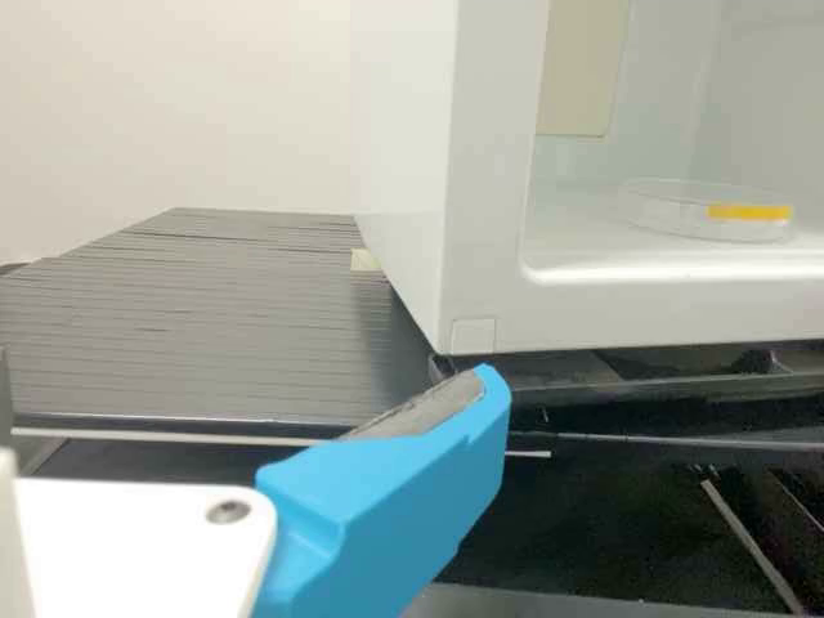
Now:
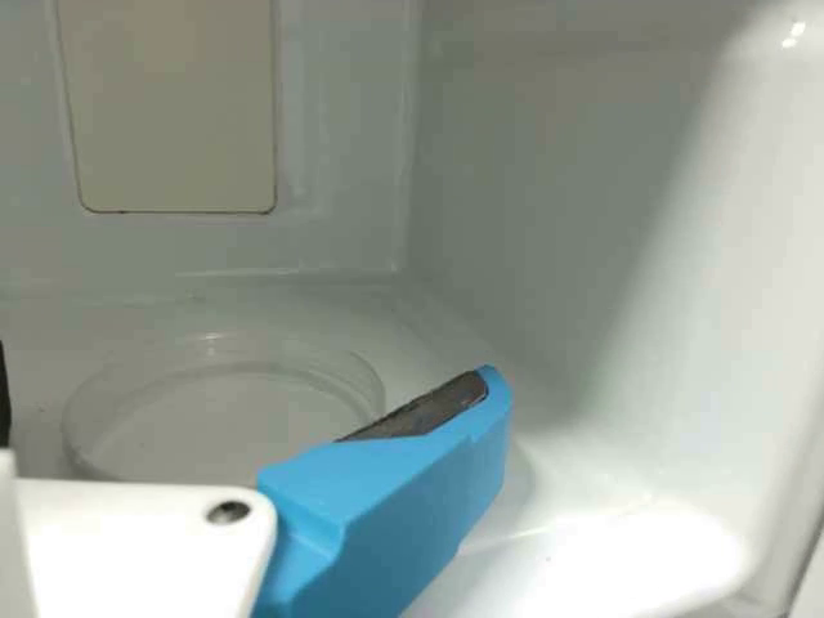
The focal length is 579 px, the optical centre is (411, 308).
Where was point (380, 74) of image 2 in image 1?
[691, 37]
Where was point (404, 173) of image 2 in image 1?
[698, 107]
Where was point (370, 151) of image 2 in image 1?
[677, 91]
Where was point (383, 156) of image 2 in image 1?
[685, 94]
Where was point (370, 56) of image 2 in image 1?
[686, 25]
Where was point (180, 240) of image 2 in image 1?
[545, 154]
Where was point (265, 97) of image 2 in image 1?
[615, 55]
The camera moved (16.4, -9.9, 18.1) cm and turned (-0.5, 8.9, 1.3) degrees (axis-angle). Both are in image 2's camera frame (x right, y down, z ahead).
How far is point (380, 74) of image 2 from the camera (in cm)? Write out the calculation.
In image 1: (691, 37)
Lens distortion: small
With the camera's turn undone = (691, 37) rotated by (0.5, -8.9, -1.3) degrees = (582, 42)
Parallax in x = 582 - 380 = 202 px
Pixels from centre = 582 - 411 = 171 px
Depth = (focal length × move right - pixels from centre × move ahead) / parallax = (579 × 16.4 - 171 × 18.1) / 202 = (9495.6 - 3095.1) / 202 = 6400.5 / 202 = 31.7 cm
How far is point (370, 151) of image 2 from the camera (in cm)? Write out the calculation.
In image 1: (677, 91)
Lens distortion: small
With the camera's turn undone = (677, 91) rotated by (0.5, -8.9, -1.3) degrees = (571, 93)
Parallax in x = 571 - 370 = 201 px
Pixels from centre = 571 - 411 = 160 px
Depth = (focal length × move right - pixels from centre × move ahead) / parallax = (579 × 16.4 - 160 × 18.1) / 201 = (9495.6 - 2896) / 201 = 6599.6 / 201 = 32.8 cm
